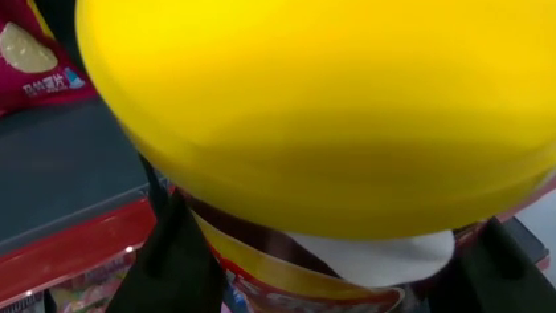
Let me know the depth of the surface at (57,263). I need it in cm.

33 cm

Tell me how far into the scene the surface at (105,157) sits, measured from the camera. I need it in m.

0.37 m

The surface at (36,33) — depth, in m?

0.43 m

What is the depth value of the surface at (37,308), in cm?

71 cm

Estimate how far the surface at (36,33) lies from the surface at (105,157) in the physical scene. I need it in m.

0.16 m

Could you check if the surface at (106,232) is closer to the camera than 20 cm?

no

